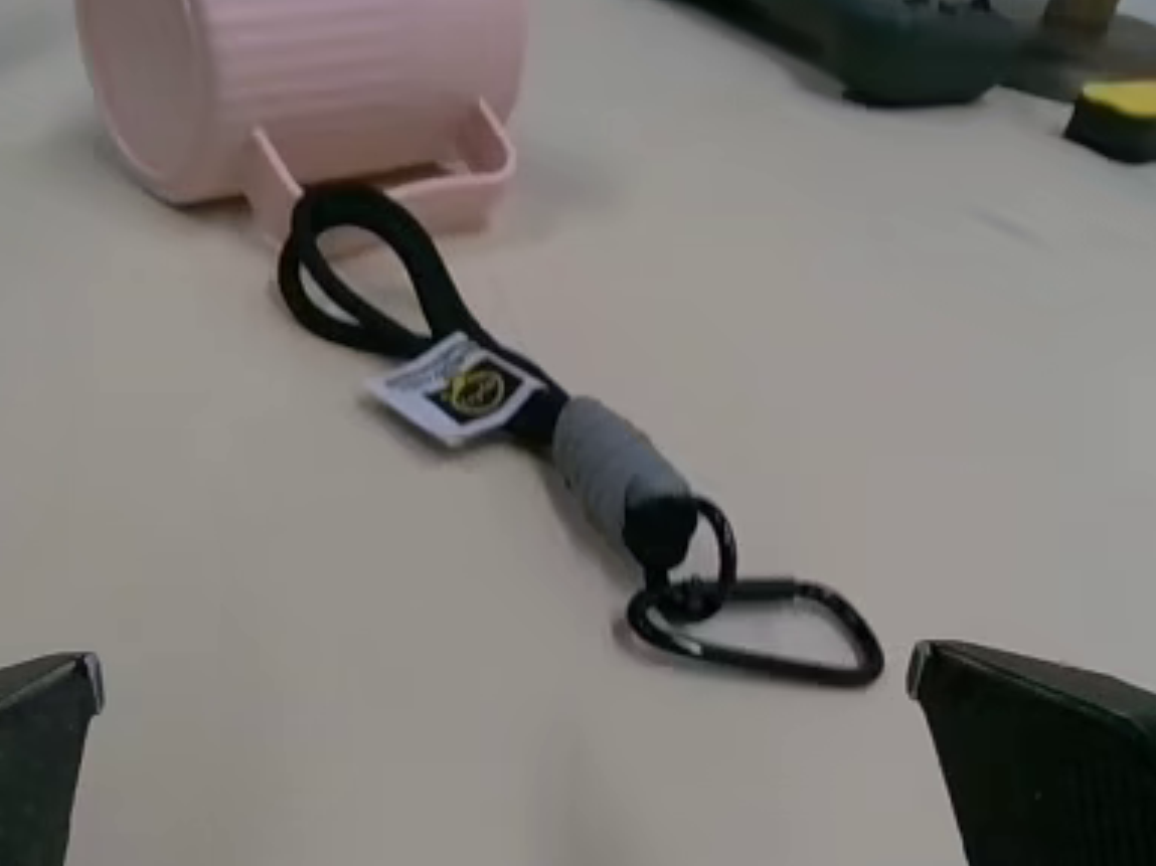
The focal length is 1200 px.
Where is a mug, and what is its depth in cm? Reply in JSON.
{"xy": [282, 43], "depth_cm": 27.2}
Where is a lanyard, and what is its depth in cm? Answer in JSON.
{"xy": [623, 484], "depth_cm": 20.8}
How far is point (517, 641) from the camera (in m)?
0.194
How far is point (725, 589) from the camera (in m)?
0.203
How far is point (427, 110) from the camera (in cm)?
30.2
